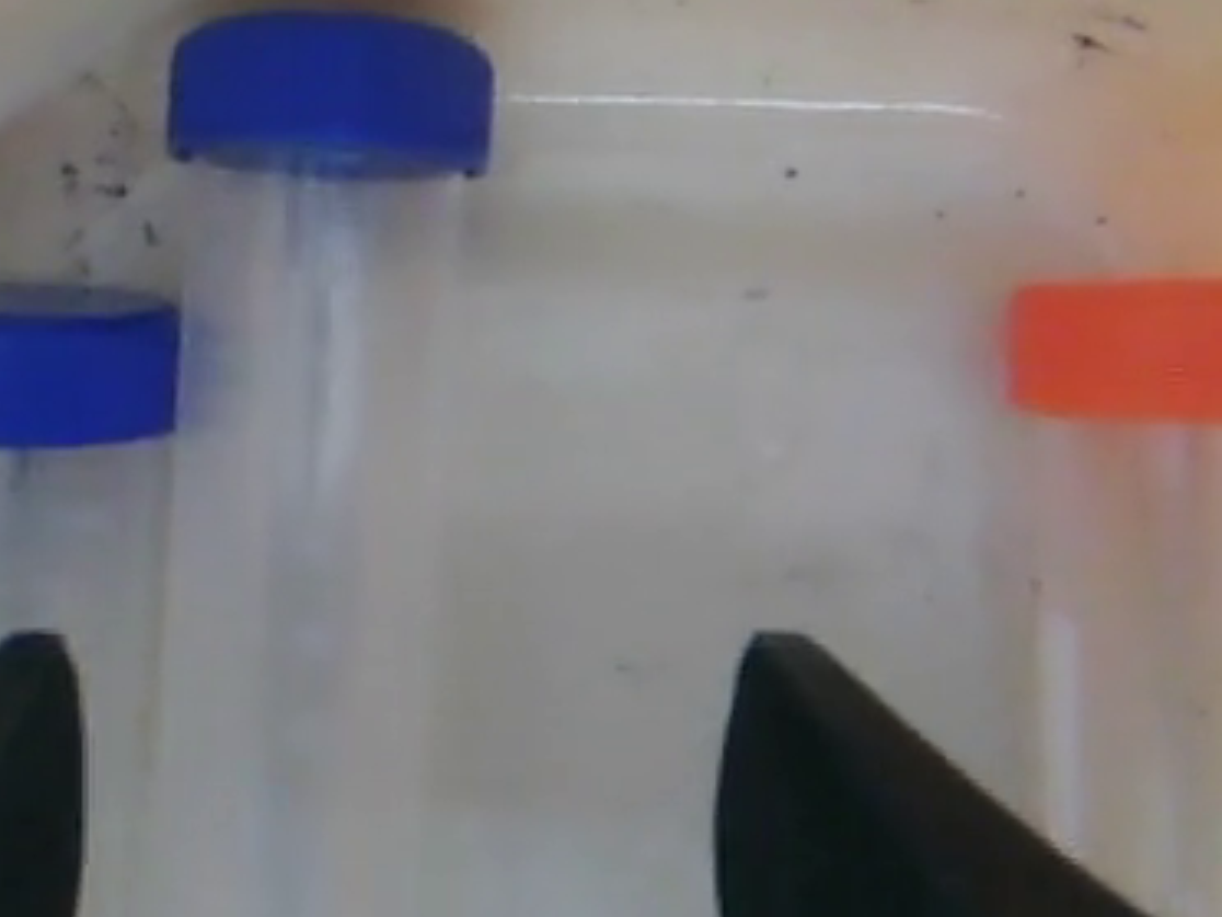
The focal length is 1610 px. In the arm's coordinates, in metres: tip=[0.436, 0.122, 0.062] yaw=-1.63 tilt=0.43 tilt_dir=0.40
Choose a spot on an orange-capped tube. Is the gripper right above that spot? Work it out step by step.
Orange-capped tube: pixel (1207, 353)
Spot straight below the gripper: (514, 612)
Gap right in the picture ≈ 0.069 m
Gap up in the picture ≈ 0.032 m
Picture right, in the arm's axes = (cos(yaw), sin(yaw)) = (cos(-1.63), sin(-1.63)) = (-0.059, -0.998)
Picture up, in the arm's axes = (-sin(yaw), cos(yaw)) = (0.998, -0.059)
Move = gap right · picture right + gap up · picture up = 0.069 · (-0.059, -0.998) + 0.032 · (0.998, -0.059) = (0.028, -0.071) m
Target = tip + move = (0.436, 0.122) + (0.028, -0.071) = (0.464, 0.051) m
Length of the move = √(0.028² + (-0.071)²) = 0.076 m
Lined up (within 0.02 m)? 0.076 ≥ 0.02, so no
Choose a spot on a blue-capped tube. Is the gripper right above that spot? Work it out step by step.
Blue-capped tube: pixel (330, 93)
Spot straight below the gripper: (514, 612)
Gap right in the picture ≈ -0.015 m
Gap up in the picture ≈ 0.055 m
Picture right, in the arm's axes = (cos(yaw), sin(yaw)) = (cos(-1.63), sin(-1.63)) = (-0.059, -0.998)
Picture up, in the arm's axes = (-sin(yaw), cos(yaw)) = (0.998, -0.059)
Move = gap right · picture right + gap up · picture up = -0.015 · (-0.059, -0.998) + 0.055 · (0.998, -0.059) = (0.056, 0.012) m
Target = tip + move = (0.436, 0.122) + (0.056, 0.012) = (0.492, 0.134) m
Length of the move = √(0.056² + 0.012²) = 0.057 m
Lined up (within 0.02 m)? 0.057 ≥ 0.02, so no
